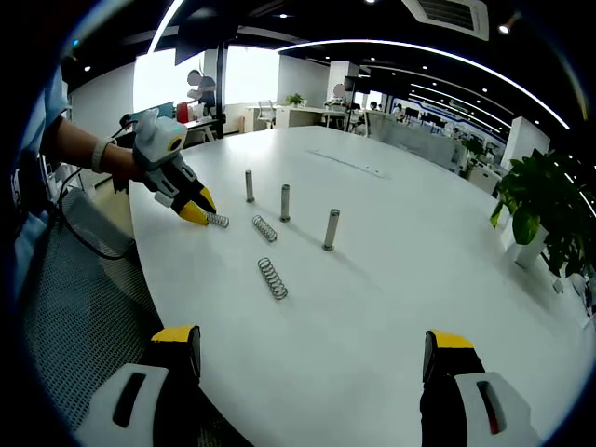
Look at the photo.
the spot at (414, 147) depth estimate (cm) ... 90
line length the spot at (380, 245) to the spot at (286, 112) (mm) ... 3836
